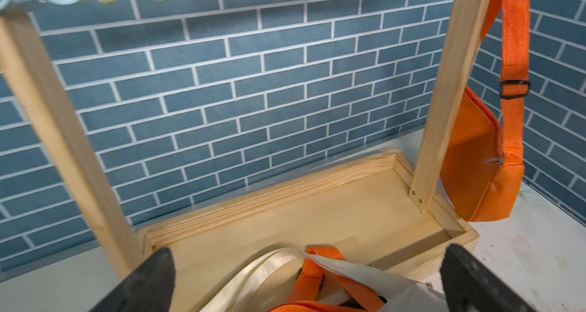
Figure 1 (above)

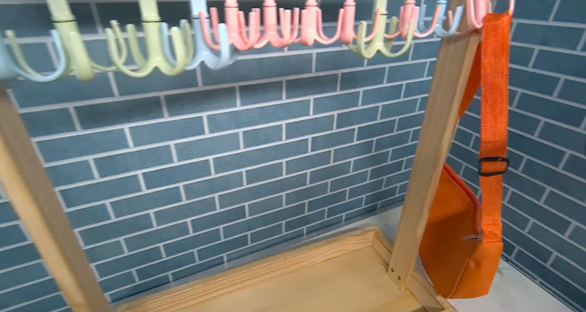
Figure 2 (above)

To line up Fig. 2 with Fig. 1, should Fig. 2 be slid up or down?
up

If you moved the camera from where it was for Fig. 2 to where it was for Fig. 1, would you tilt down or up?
down

